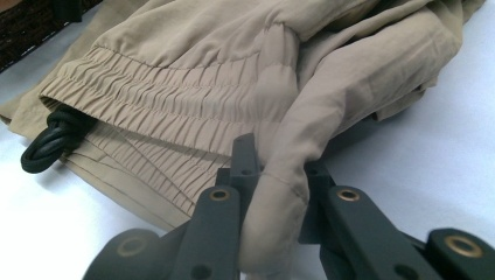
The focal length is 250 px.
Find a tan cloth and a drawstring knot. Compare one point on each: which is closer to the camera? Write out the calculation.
Tan cloth: pixel (274, 193), depth ~ 7.0 cm
Drawstring knot: pixel (55, 140), depth ~ 17.6 cm
Depths: 7.0 < 17.6
Closer: tan cloth
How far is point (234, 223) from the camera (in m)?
0.060
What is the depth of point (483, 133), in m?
0.122
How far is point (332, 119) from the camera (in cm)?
7.7
